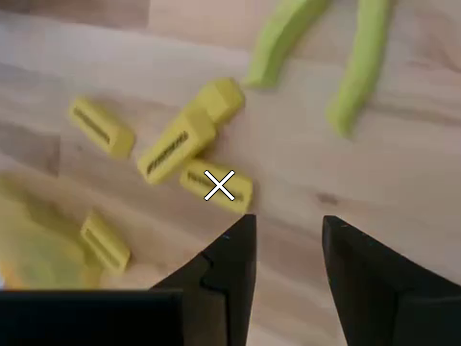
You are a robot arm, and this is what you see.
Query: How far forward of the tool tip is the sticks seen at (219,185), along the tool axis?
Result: About 86 mm, forward only.
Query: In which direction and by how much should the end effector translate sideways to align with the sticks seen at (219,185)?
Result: It comes to 37 mm left.
